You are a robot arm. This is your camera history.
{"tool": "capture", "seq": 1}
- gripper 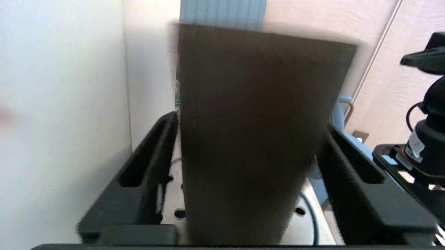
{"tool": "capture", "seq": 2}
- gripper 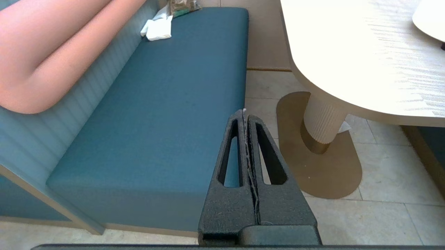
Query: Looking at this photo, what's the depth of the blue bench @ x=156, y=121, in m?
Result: 0.737 m
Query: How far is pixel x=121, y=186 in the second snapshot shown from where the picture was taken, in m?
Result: 0.593 m
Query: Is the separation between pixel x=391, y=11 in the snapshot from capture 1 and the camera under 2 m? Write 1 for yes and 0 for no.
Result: 1
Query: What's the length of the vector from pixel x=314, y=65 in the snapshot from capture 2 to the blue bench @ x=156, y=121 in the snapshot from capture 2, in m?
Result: 0.509 m
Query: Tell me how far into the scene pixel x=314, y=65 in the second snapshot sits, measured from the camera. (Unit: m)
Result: 0.414 m
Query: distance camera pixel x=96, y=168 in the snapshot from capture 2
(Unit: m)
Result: 0.623 m
